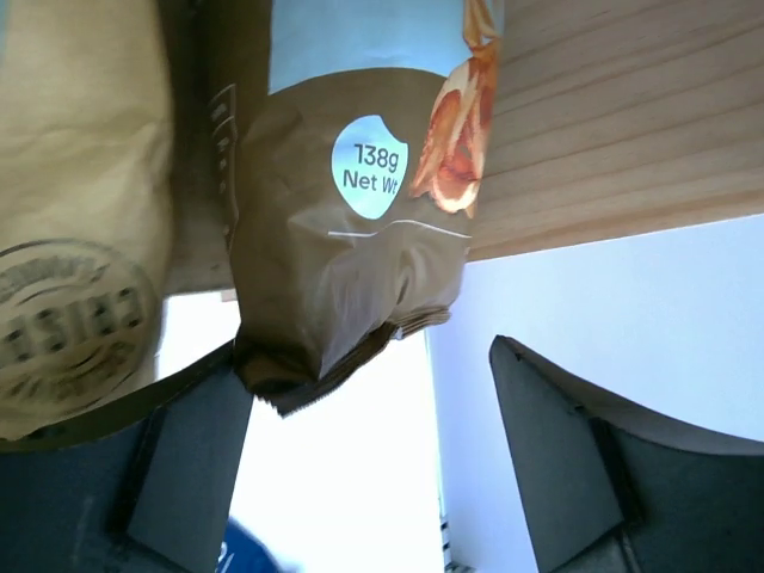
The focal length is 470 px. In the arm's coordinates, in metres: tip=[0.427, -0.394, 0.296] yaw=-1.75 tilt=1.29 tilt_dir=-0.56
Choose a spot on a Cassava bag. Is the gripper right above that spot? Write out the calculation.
Cassava bag: at (351, 148)
Where the gripper would land: (58, 374)
Error right in the image ≈ -0.046 m, after correcting for the viewing angle (in raw pixels, the point is right of the landing spot)
Error up in the image ≈ 0.040 m
Image right, in the arm's axes = (cos(yaw), sin(yaw)) = (cos(-1.75), sin(-1.75)) = (-0.178, -0.984)
Image up, in the arm's axes = (-sin(yaw), cos(yaw)) = (0.984, -0.178)
Move = error right · image right + error up · image up = -0.046 · (-0.178, -0.984) + 0.040 · (0.984, -0.178) = (0.048, 0.038) m
New position = tip + move = (0.427, -0.394) + (0.048, 0.038) = (0.475, -0.356) m
Distance to move = √(0.048² + 0.038²) = 0.061 m
Lined up (within 0.02 m)? 0.061 ≥ 0.02, so no
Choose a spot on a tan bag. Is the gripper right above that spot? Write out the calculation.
Tan bag: at (86, 227)
Where the gripper would land: (58, 374)
Error right in the image ≈ -0.079 m, after correcting for the viewing angle (in raw pixels, the point is right of the landing spot)
Error up in the image ≈ 0.023 m
Image right, in the arm's axes = (cos(yaw), sin(yaw)) = (cos(-1.75), sin(-1.75)) = (-0.178, -0.984)
Image up, in the arm's axes = (-sin(yaw), cos(yaw)) = (0.984, -0.178)
Move = error right · image right + error up · image up = -0.079 · (-0.178, -0.984) + 0.023 · (0.984, -0.178) = (0.037, 0.074) m
New position = tip + move = (0.427, -0.394) + (0.037, 0.074) = (0.464, -0.320) m
Distance to move = √(0.037² + 0.074²) = 0.083 m
Lined up (within 0.02 m)? 0.083 ≥ 0.02, so no
